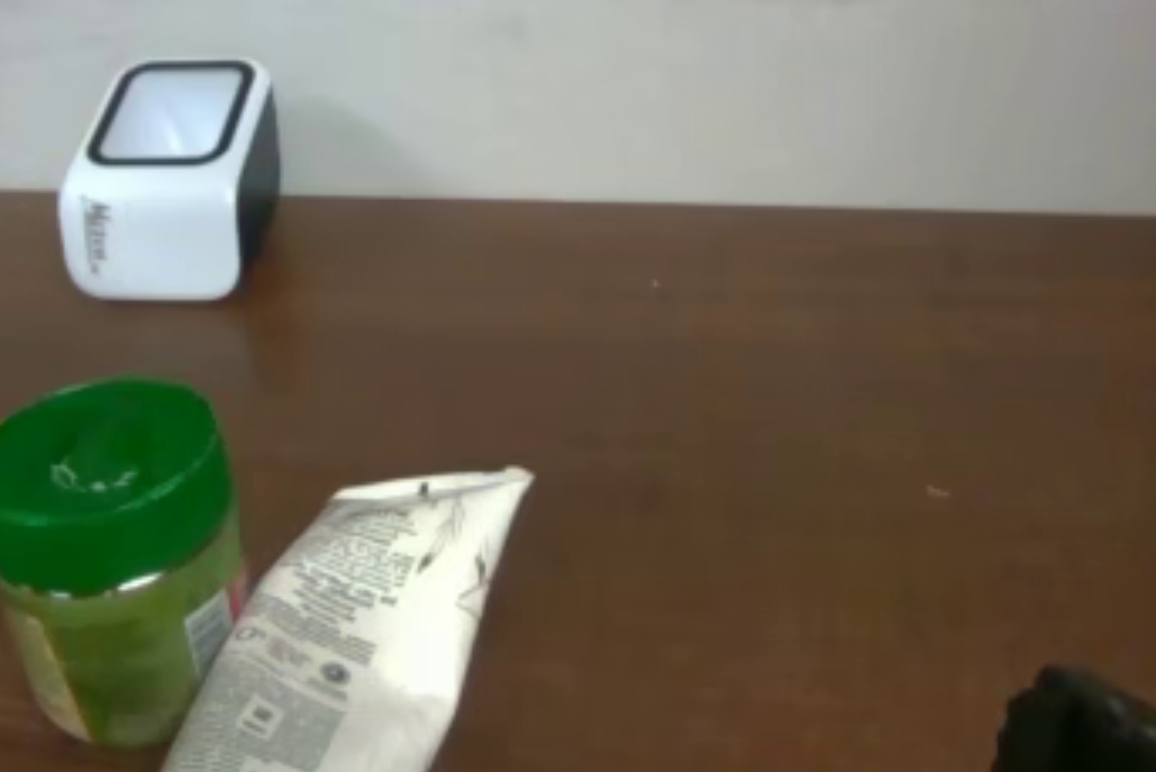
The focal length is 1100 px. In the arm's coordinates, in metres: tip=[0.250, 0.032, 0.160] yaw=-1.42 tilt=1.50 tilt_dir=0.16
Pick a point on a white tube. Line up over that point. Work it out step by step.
White tube: at (325, 709)
Going straight down, the gripper lands: below the image
Error right in the image ≈ -0.040 m
Error up in the image ≈ 0.129 m
Image right, in the arm's axes = (cos(yaw), sin(yaw)) = (cos(-1.42), sin(-1.42)) = (0.150, -0.989)
Image up, in the arm's axes = (-sin(yaw), cos(yaw)) = (0.989, 0.150)
Move = error right * image right + error up * image up = -0.040 * (0.150, -0.989) + 0.129 * (0.989, 0.150) = (0.122, 0.059) m
Target = tip + move = (0.250, 0.032) + (0.122, 0.059) = (0.372, 0.091) m
Length of the move = sqrt(0.122^2 + 0.059^2) = 0.136 m
Lined up before moving (within 0.02 m)? 0.136 >= 0.02, so no
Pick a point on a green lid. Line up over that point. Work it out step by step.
Green lid: at (99, 477)
Going straight down, the gripper lands: below the image
Error right in the image ≈ -0.096 m
Error up in the image ≈ 0.160 m
Image right, in the arm's axes = (cos(yaw), sin(yaw)) = (cos(-1.42), sin(-1.42)) = (0.150, -0.989)
Image up, in the arm's axes = (-sin(yaw), cos(yaw)) = (0.989, 0.150)
Move = error right * image right + error up * image up = -0.096 * (0.150, -0.989) + 0.160 * (0.989, 0.150) = (0.144, 0.119) m
Target = tip + move = (0.250, 0.032) + (0.144, 0.119) = (0.394, 0.151) m
Length of the move = sqrt(0.144^2 + 0.119^2) = 0.187 m
Lined up before moving (within 0.02 m)? 0.187 >= 0.02, so no
